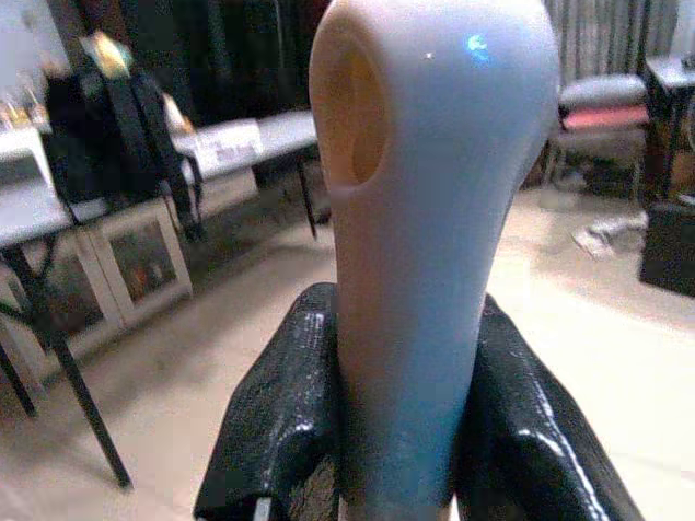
At what distance from the camera does the spot at pixel (x=461, y=476) appear? Use a full sentence. Answer: The camera is separated from the spot at pixel (x=461, y=476) by 7.0 cm.
Distance of the spot at pixel (x=427, y=373) from the lens? Use a full sentence. Answer: From the lens, the spot at pixel (x=427, y=373) is about 6.0 cm away.
How much farther into the scene does the spot at pixel (x=129, y=116) lie than the spot at pixel (x=291, y=385)? Use a full sentence. Answer: The front-to-back separation from the spot at pixel (x=291, y=385) back to the spot at pixel (x=129, y=116) is 79.8 cm.
